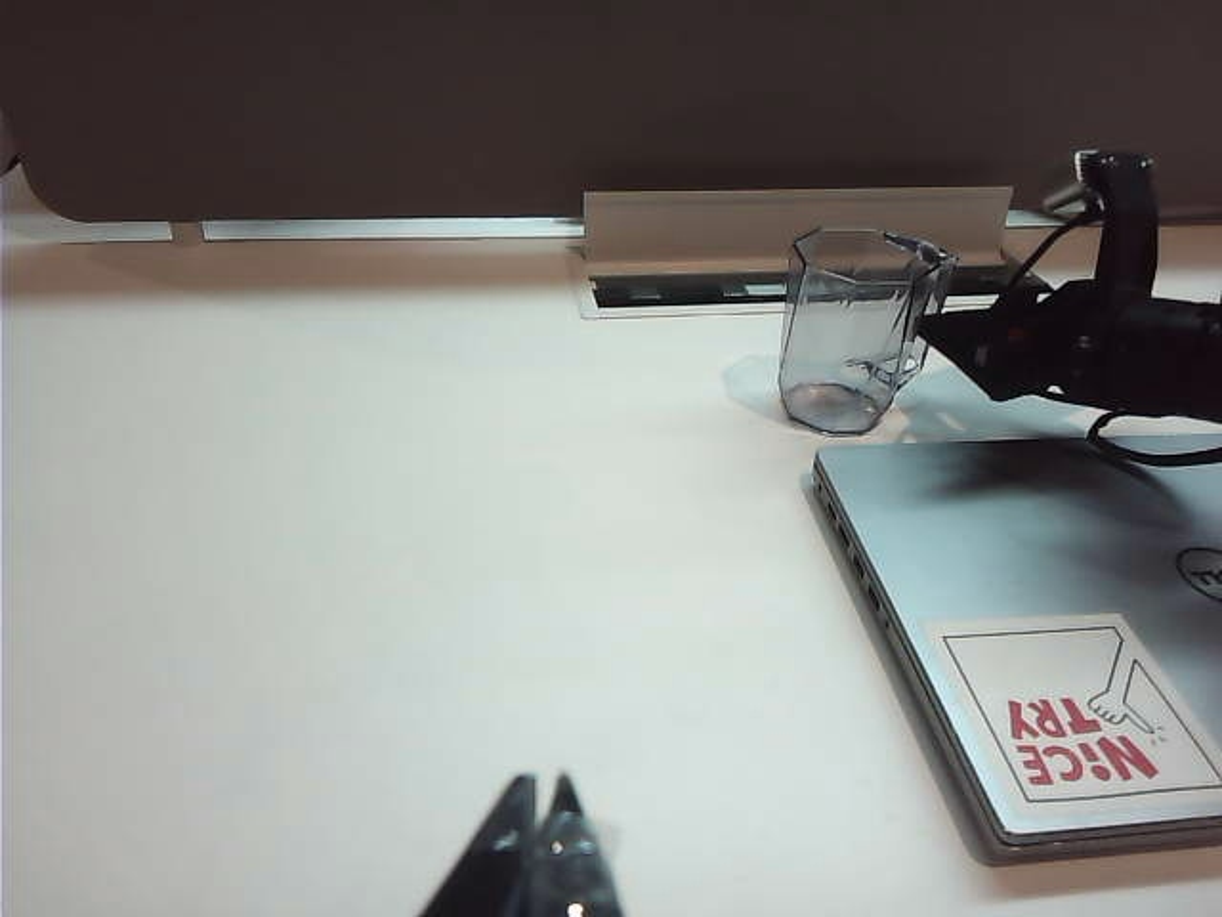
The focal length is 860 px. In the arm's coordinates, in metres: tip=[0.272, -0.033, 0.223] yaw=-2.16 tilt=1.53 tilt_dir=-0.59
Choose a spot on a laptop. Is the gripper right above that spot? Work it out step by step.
Laptop: at (1032, 575)
Going straight down, the gripper lands: below the image
Error right in the image ≈ 0.192 m
Error up in the image ≈ 0.250 m
Image right, in the arm's axes = (cos(yaw), sin(yaw)) = (cos(-2.16), sin(-2.16)) = (-0.556, -0.831)
Image up, in the arm's axes = (-sin(yaw), cos(yaw)) = (0.831, -0.556)
Move = error right × image right + error up × image up = 0.192 × (-0.556, -0.831) + 0.250 × (0.831, -0.556) = (0.101, -0.299) m
Goal = tip + move = (0.272, -0.033) + (0.101, -0.299) = (0.373, -0.332) m
Length of the move = √(0.101² + (-0.299)²) = 0.316 m
Lined up (within 0.02 m)? 0.316 ≥ 0.02, so no
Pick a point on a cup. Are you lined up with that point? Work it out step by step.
Cup: at (860, 335)
Going straight down, the gripper lands: below the image
Error right in the image ≈ 0.133 m
Error up in the image ≈ 0.380 m
Image right, in the arm's axes = (cos(yaw), sin(yaw)) = (cos(-2.16), sin(-2.16)) = (-0.556, -0.831)
Image up, in the arm's axes = (-sin(yaw), cos(yaw)) = (0.831, -0.556)
Move = error right × image right + error up × image up = 0.133 × (-0.556, -0.831) + 0.380 × (0.831, -0.556) = (0.242, -0.322) m
Goal = tip + move = (0.272, -0.033) + (0.242, -0.322) = (0.514, -0.355) m
Length of the move = √(0.242² + (-0.322)²) = 0.403 m
Lined up (within 0.02 m)? 0.403 ≥ 0.02, so no
